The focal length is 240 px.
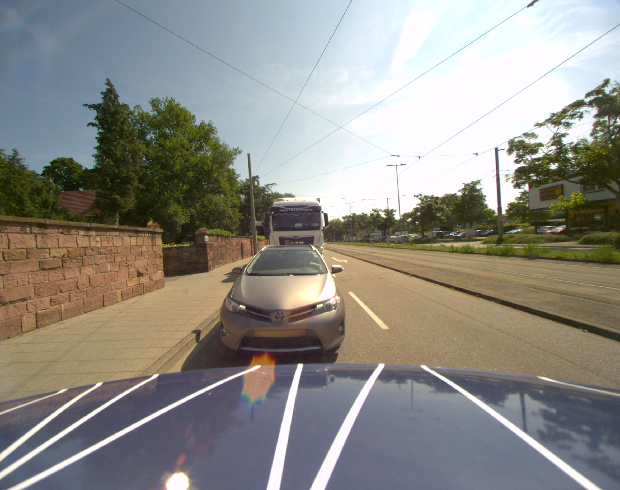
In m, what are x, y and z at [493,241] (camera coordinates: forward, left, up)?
(27.24, -20.06, 0.38)

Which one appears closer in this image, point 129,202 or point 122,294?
point 122,294

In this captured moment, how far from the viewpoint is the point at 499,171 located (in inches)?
1062

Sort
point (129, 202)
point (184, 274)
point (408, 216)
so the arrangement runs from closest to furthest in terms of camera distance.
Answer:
point (184, 274) < point (129, 202) < point (408, 216)

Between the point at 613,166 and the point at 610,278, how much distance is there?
18608 millimetres

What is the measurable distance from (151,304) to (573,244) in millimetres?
28456

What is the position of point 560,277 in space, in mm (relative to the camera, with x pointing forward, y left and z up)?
(8190, -8154, -1049)

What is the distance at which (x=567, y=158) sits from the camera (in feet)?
59.2

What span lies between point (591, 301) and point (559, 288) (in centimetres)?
139

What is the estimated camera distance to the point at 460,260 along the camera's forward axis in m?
14.3

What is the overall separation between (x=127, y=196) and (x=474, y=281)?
57.4 feet

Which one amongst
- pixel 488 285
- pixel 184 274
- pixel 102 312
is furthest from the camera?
pixel 184 274

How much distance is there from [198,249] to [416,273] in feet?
34.7

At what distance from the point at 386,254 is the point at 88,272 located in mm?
20242

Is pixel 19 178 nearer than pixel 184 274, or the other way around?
pixel 184 274

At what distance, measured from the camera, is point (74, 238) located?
4.81 metres

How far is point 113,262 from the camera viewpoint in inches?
229

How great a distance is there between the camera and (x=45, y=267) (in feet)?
13.9

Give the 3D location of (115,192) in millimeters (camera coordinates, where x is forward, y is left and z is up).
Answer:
(13377, 11207, 3033)

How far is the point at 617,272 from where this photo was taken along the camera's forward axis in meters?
8.40

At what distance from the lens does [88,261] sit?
5.10 metres

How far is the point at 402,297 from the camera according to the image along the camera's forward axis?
6835 millimetres

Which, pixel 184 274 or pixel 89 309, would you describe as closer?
pixel 89 309
